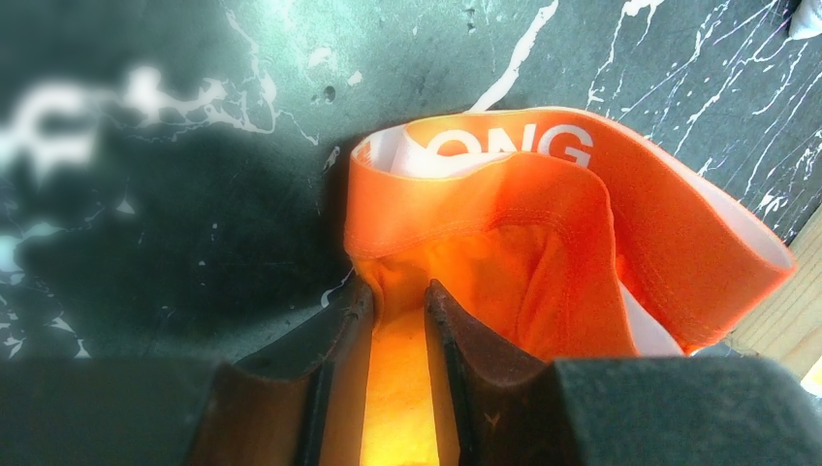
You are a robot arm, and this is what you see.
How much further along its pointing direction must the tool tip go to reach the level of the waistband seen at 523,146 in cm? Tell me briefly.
About 3.1 centimeters.
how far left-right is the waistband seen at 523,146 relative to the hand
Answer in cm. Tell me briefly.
About 4.3 centimeters right, I think.
